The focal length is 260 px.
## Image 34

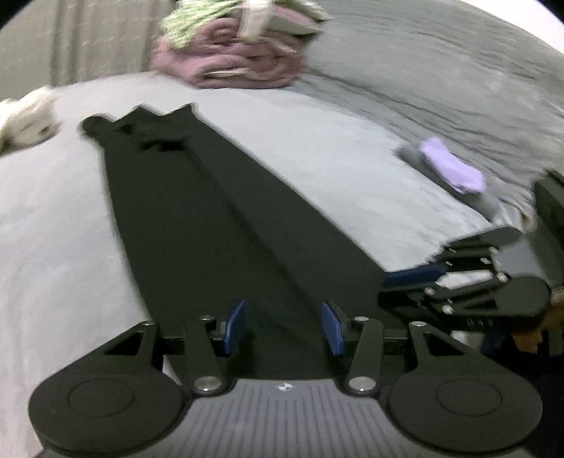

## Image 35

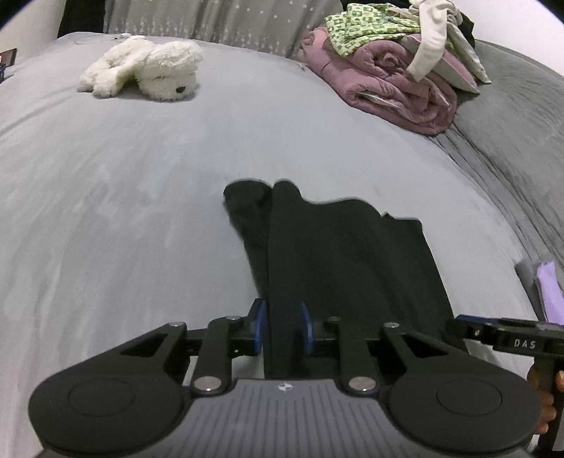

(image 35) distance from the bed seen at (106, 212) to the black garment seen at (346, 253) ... 23.8 cm
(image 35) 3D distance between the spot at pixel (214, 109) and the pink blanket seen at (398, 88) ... 73.2 cm
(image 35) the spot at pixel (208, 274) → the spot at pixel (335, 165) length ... 30.3 cm
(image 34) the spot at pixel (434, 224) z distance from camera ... 38.1 cm
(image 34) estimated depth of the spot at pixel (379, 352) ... 7.4 cm
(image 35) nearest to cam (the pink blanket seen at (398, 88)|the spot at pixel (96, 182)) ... the spot at pixel (96, 182)
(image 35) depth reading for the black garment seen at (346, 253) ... 25.2 cm
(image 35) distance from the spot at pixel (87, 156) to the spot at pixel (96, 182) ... 6.3 cm
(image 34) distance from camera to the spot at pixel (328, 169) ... 44.5 cm
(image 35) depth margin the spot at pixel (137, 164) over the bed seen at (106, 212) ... 5.7 cm
